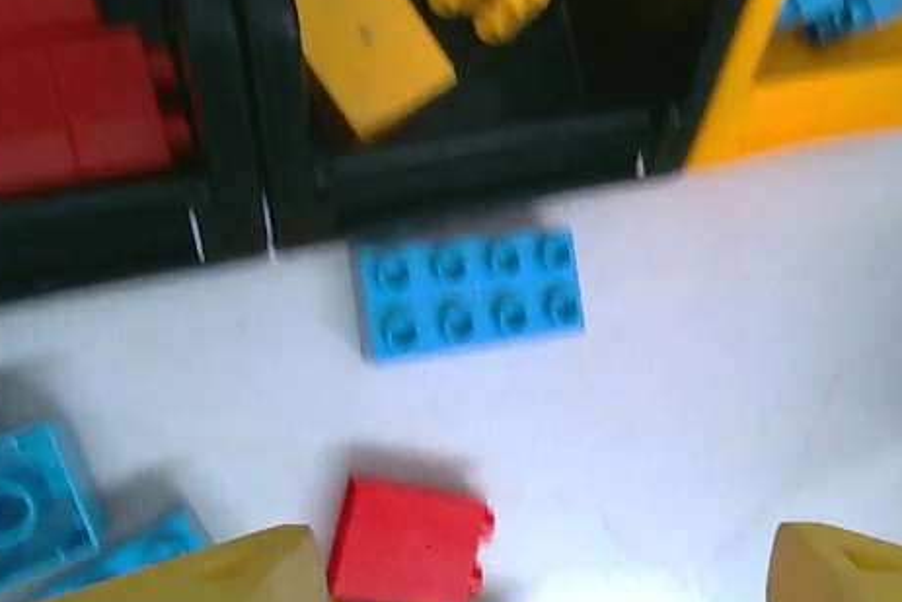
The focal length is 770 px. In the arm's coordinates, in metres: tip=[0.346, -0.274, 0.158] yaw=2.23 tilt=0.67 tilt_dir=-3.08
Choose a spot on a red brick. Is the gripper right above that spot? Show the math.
Red brick: at (412, 544)
Spot straight below the gripper: (350, 446)
Gap right in the picture ~ 0.015 m
Gap up in the picture ~ -0.027 m
Picture right, in the arm's axes = (cos(yaw), sin(yaw)) = (cos(2.23), sin(2.23)) = (-0.612, 0.790)
Picture up, in the arm's axes = (-sin(yaw), cos(yaw)) = (-0.790, -0.612)
Move = gap right * picture right + gap up * picture up = 0.015 * (-0.612, 0.790) + (-0.027) * (-0.790, -0.612) = (0.012, 0.028) m
Goal = tip + move = (0.346, -0.274) + (0.012, 0.028) = (0.358, -0.246) m
Distance to move = sqrt(0.012**2 + 0.028**2) = 0.030 m
Lined up (within 0.02 m)? 0.030 >= 0.02, so no
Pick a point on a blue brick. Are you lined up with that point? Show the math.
Blue brick: at (470, 295)
Spot straight below the gripper: (350, 446)
Gap right in the picture ~ 0.030 m
Gap up in the picture ~ 0.042 m
Picture right, in the arm's axes = (cos(yaw), sin(yaw)) = (cos(2.23), sin(2.23)) = (-0.612, 0.790)
Picture up, in the arm's axes = (-sin(yaw), cos(yaw)) = (-0.790, -0.612)
Move = gap right * picture right + gap up * picture up = 0.030 * (-0.612, 0.790) + 0.042 * (-0.790, -0.612) = (-0.052, -0.002) m
Goal = tip + move = (0.346, -0.274) + (-0.052, -0.002) = (0.294, -0.276) m
Distance to move = sqrt((-0.052)**2 + (-0.002)**2) = 0.052 m
Lined up (within 0.02 m)? 0.052 >= 0.02, so no
